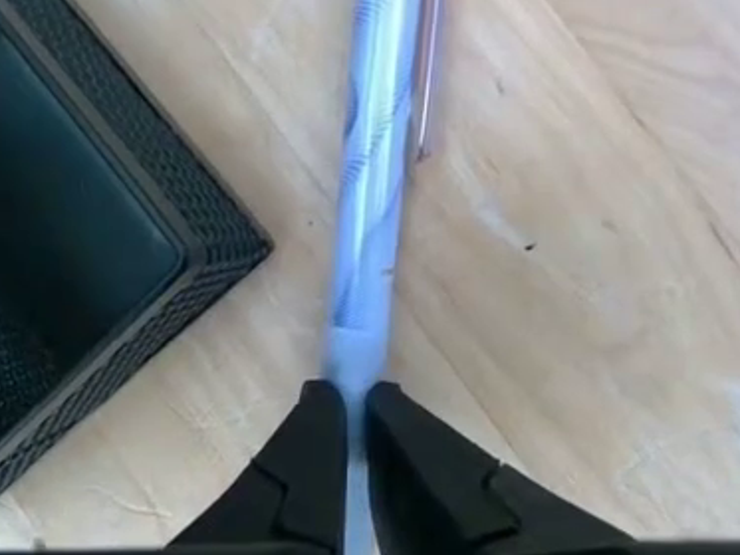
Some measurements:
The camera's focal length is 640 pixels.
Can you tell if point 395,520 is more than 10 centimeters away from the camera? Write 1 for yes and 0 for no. 0
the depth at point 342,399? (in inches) about 3.9 inches
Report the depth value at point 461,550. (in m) about 0.060 meters
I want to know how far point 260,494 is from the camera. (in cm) about 6.5 centimeters
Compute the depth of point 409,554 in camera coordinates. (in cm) about 7.7 centimeters
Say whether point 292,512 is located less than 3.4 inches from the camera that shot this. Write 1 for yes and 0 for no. 1
